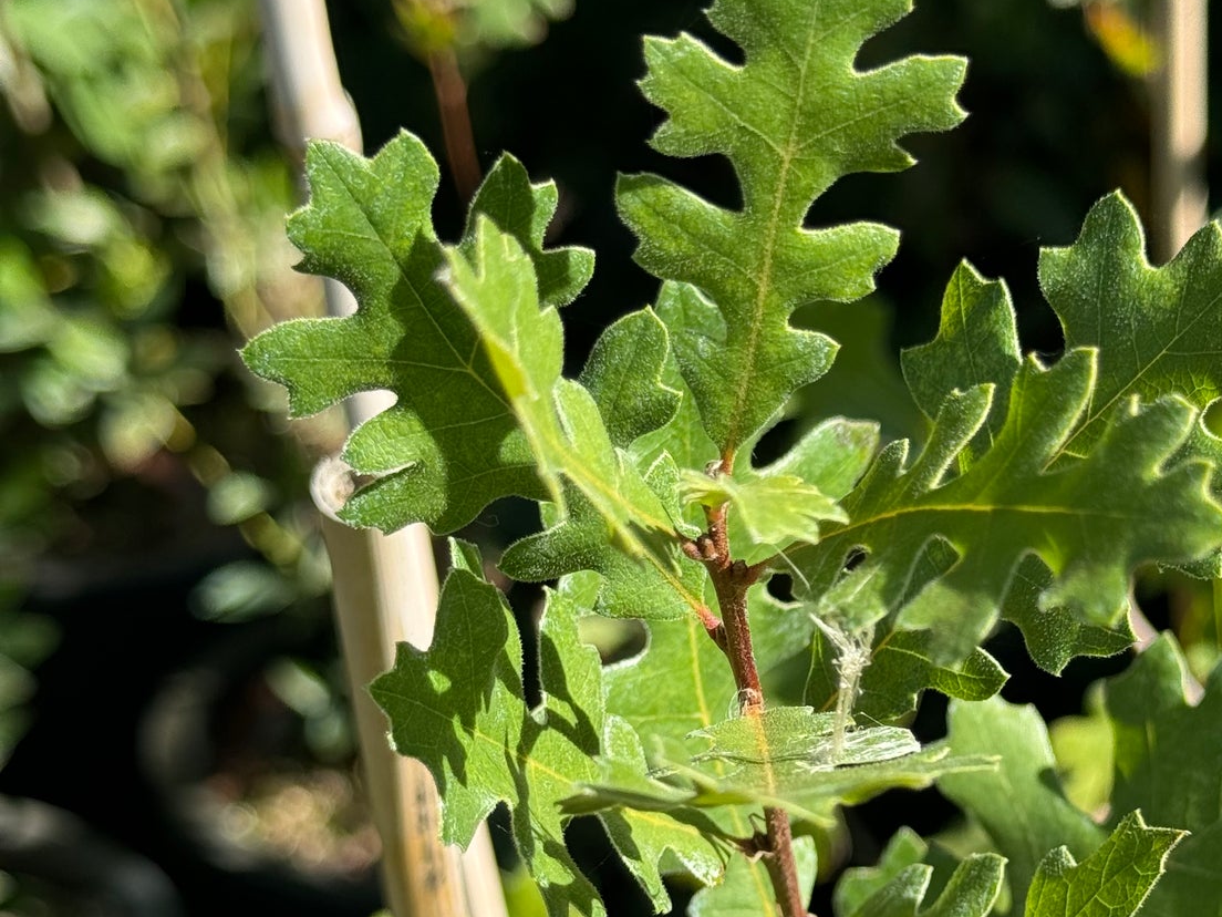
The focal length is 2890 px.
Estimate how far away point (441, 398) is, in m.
0.387
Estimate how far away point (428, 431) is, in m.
0.388
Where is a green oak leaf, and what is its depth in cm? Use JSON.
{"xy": [779, 153], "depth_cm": 38.7}
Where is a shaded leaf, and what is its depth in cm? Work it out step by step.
Location: (412, 332)
Edges: (395, 136), (437, 529)
Span in the image = √((437 − 395)² + (529 − 136)²) = 395 px
Physical span ≈ 5.2 cm
Distance from the camera = focal length × physical span / span in the image = 2890 × 5.2 / 395 = 38.0 cm
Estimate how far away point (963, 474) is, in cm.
37.2
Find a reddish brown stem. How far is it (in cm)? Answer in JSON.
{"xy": [777, 820], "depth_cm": 40.3}
